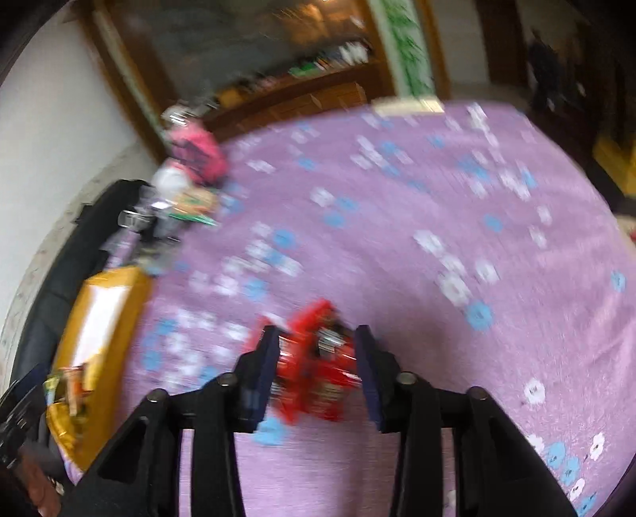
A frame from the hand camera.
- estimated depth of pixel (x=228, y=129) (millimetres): 1050
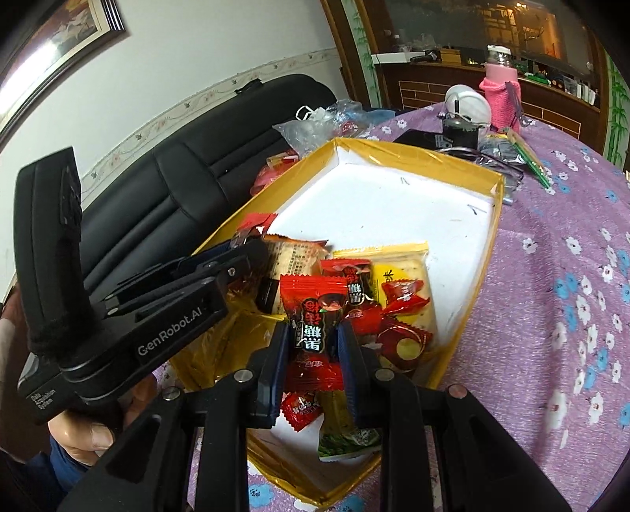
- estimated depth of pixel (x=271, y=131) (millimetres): 1018
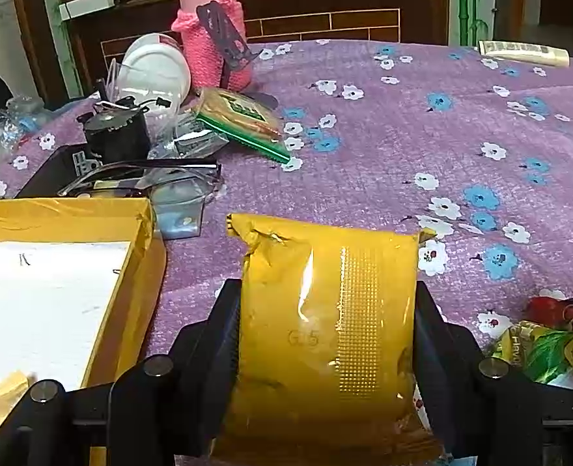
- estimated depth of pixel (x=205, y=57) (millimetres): 422
